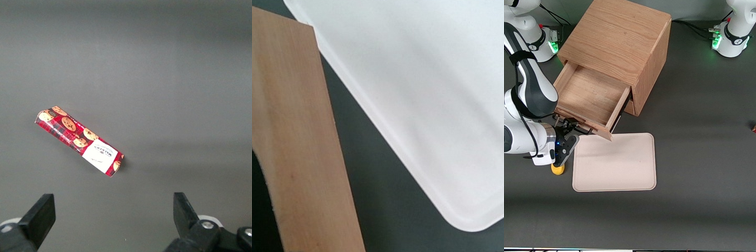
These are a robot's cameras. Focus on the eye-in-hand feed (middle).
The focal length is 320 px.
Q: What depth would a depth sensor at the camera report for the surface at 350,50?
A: About 38 centimeters.
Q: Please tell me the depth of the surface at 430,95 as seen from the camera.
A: Approximately 34 centimeters.
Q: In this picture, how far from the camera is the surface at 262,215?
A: The surface at 262,215 sits about 11 centimeters away.
